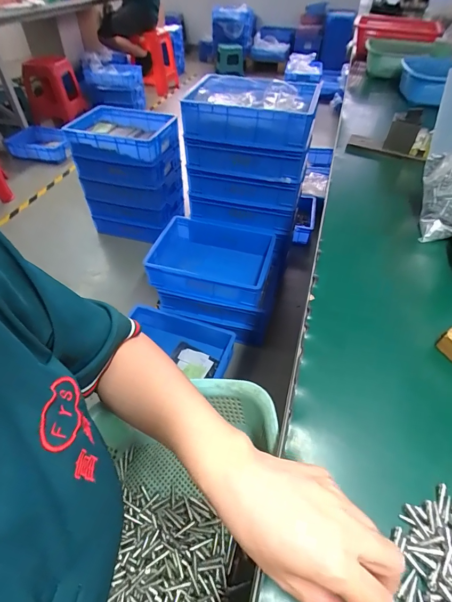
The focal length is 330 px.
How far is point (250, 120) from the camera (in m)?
1.032
